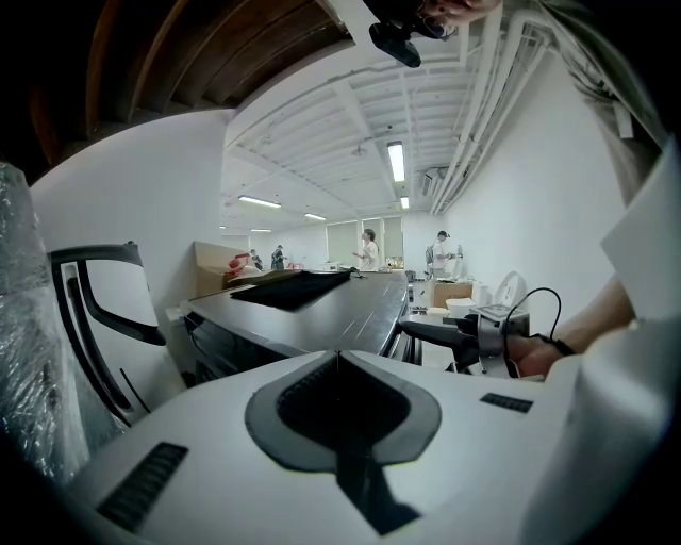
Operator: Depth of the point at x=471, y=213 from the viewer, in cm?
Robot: 249
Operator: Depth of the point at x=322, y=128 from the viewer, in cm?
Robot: 167
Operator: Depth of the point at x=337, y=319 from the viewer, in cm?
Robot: 24
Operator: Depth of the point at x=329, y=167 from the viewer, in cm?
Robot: 276
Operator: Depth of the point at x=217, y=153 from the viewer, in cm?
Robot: 105
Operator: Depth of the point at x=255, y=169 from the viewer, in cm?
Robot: 228
